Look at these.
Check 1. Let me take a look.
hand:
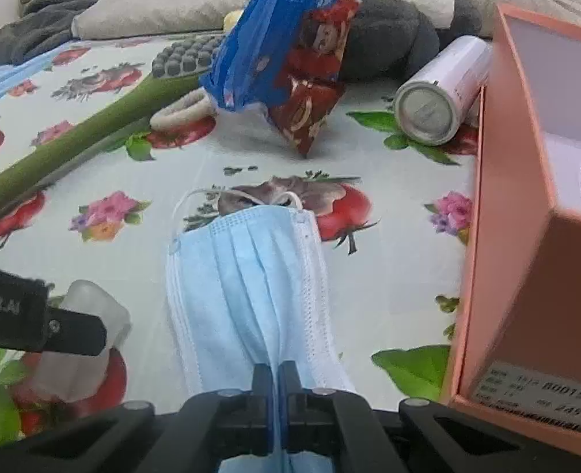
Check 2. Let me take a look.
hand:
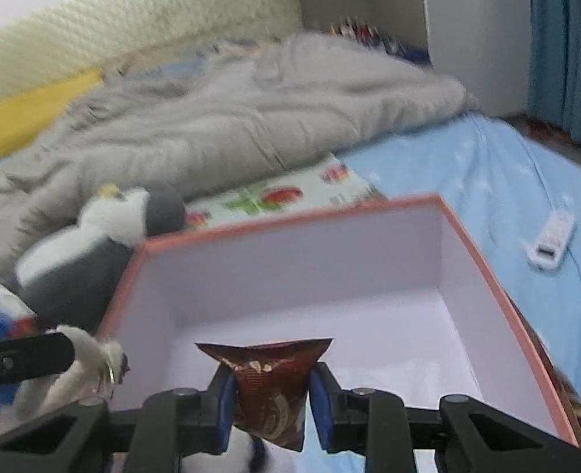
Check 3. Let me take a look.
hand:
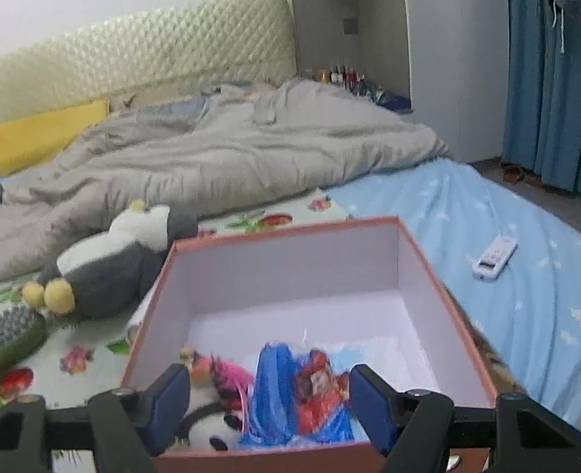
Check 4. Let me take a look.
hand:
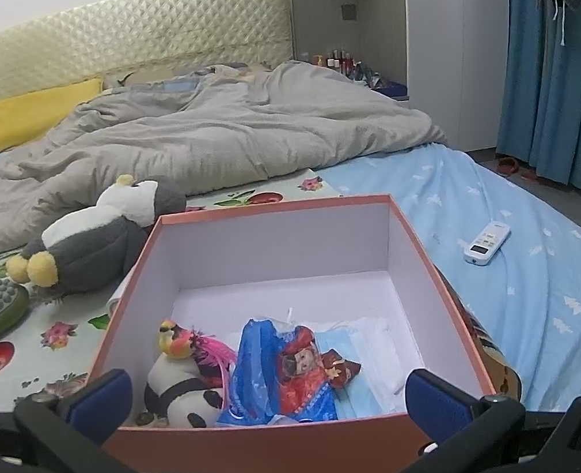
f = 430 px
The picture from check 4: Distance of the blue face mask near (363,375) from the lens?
The blue face mask near (363,375) has a depth from the camera of 0.417 meters.
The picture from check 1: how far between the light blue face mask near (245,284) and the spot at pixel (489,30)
The real-world distance between the light blue face mask near (245,284) and the spot at pixel (489,30) is approximately 0.630 meters.
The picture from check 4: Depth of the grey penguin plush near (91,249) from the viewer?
The range from the camera to the grey penguin plush near (91,249) is 0.548 meters.
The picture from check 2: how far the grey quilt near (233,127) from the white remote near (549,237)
distance from the grey quilt near (233,127) to the white remote near (549,237) is roughly 0.541 meters
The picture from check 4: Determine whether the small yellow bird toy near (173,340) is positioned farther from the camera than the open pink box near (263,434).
yes
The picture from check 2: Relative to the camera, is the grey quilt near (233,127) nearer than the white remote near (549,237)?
no
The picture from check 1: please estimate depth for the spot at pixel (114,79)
Along the camera's viewing axis, the spot at pixel (114,79) is 0.489 meters out.
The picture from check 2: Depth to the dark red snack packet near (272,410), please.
By my estimate, the dark red snack packet near (272,410) is 0.139 meters from the camera.
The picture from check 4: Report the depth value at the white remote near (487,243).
The white remote near (487,243) lies at roughly 0.619 meters from the camera.
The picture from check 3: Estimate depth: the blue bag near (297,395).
Seen from the camera, the blue bag near (297,395) lies at a depth of 0.377 meters.
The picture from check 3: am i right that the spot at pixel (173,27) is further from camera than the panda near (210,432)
yes
